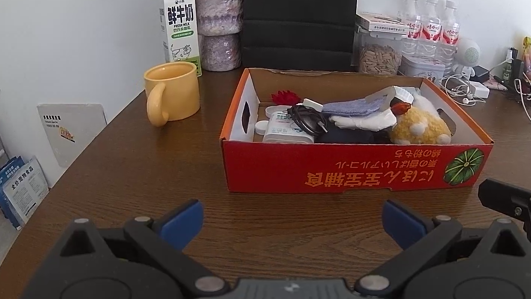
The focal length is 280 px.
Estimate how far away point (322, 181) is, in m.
0.303
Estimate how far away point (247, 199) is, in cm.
30.5
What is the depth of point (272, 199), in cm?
30.7
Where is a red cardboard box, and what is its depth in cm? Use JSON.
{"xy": [355, 171], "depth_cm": 29.7}
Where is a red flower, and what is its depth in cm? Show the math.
Pixel: (285, 97)
Endpoints: (270, 97), (300, 97)
Apparent size = 300 − 270 = 30 px
Physical size ≈ 4.8 cm
Distance = focal length × physical size ÷ apparent size = 280 × 4.8 ÷ 30 = 44.8 cm
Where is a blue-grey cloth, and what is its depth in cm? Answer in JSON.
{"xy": [355, 107], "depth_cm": 36.1}
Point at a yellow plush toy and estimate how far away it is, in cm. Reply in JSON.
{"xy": [421, 128], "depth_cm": 33.1}
